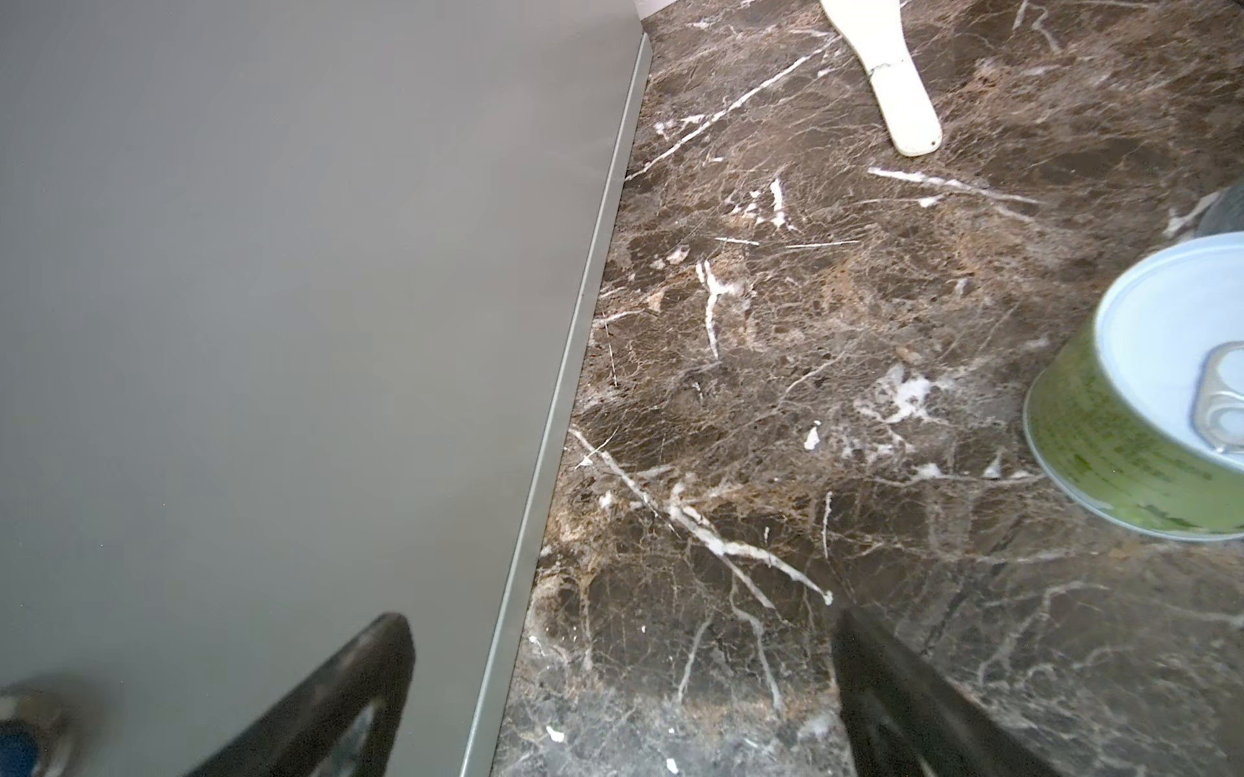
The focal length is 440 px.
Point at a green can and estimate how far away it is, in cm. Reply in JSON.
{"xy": [1134, 408], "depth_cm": 12.7}
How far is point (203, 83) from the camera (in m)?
0.118
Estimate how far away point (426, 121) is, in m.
0.185
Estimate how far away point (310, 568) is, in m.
0.141
